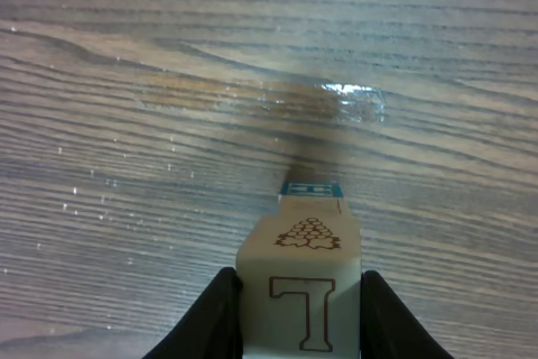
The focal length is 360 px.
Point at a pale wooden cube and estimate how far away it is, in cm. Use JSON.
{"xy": [298, 267], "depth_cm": 8.5}
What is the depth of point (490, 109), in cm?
19.0
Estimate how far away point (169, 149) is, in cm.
19.3
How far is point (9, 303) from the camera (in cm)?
20.5
